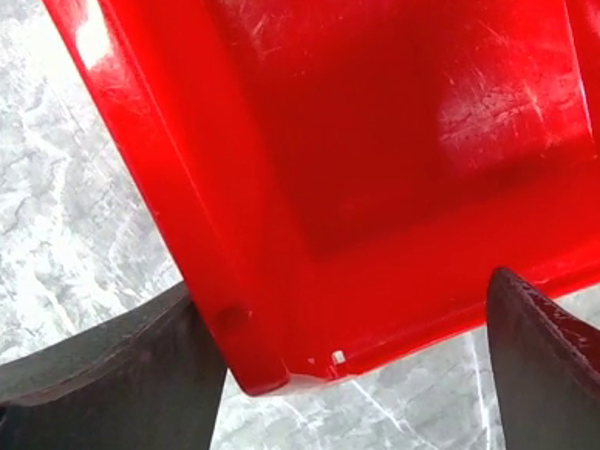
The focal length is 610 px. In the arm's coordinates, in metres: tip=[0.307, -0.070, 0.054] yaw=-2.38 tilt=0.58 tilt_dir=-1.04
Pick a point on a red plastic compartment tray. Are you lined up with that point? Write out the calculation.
Red plastic compartment tray: at (396, 64)
Going straight down, the gripper lands at: (348, 223)
Gap right in the image ≈ 0.014 m
Gap up in the image ≈ 0.048 m
Image right, in the arm's axes = (cos(yaw), sin(yaw)) = (cos(-2.38), sin(-2.38)) = (-0.724, -0.690)
Image up, in the arm's axes = (-sin(yaw), cos(yaw)) = (0.690, -0.724)
Move = gap right × image right + gap up × image up = 0.014 × (-0.724, -0.690) + 0.048 × (0.690, -0.724) = (0.023, -0.044) m
New position = tip + move = (0.307, -0.070) + (0.023, -0.044) = (0.330, -0.114) m
Length of the move = √(0.023² + (-0.044)²) = 0.050 m
Lined up (within 0.02 m)? 0.050 ≥ 0.02, so no
